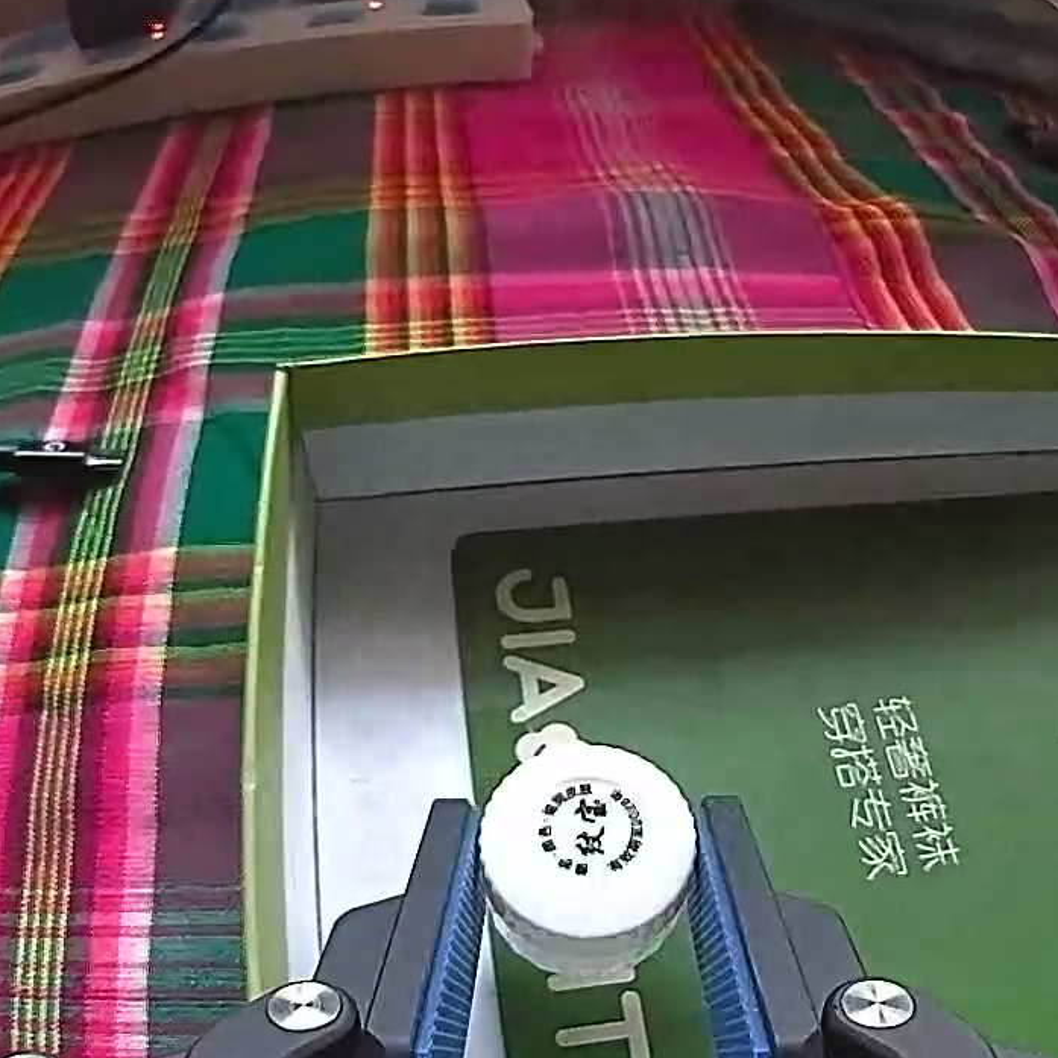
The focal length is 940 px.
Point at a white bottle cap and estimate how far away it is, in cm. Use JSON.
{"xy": [583, 838], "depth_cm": 11.3}
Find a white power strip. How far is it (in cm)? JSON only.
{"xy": [424, 29], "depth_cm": 28.1}
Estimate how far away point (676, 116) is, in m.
0.295
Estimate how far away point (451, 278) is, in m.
0.221
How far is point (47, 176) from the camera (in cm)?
25.8
